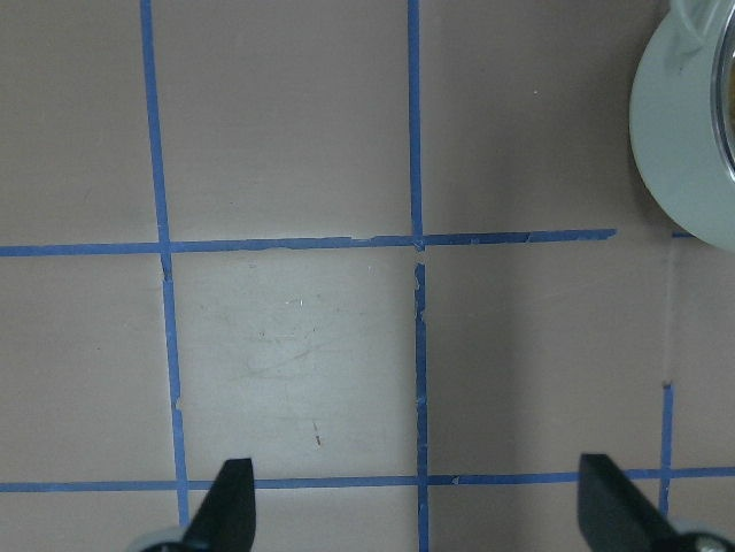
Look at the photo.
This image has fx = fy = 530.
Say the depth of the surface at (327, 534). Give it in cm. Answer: Depth: 53.7 cm.
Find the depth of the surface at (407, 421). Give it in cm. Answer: Roughly 52.0 cm from the viewpoint.
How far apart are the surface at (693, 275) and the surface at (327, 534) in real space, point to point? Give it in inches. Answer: Estimated: 17.1 in.
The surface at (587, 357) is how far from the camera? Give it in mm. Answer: 510 mm, roughly.
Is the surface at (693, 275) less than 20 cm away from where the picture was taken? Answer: no
